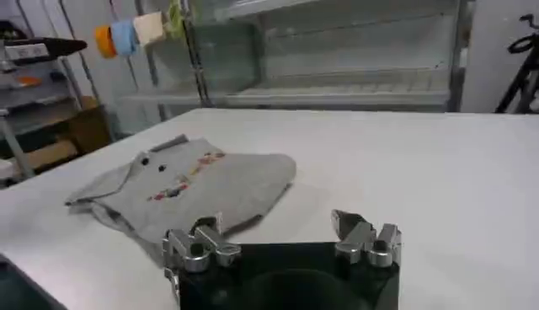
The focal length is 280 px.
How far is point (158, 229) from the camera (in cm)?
33.5
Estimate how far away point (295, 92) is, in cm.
120.4
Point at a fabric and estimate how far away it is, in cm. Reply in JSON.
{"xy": [104, 38], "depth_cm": 165.2}
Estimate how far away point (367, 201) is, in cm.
33.2
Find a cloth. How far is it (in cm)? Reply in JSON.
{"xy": [122, 29], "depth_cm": 152.5}
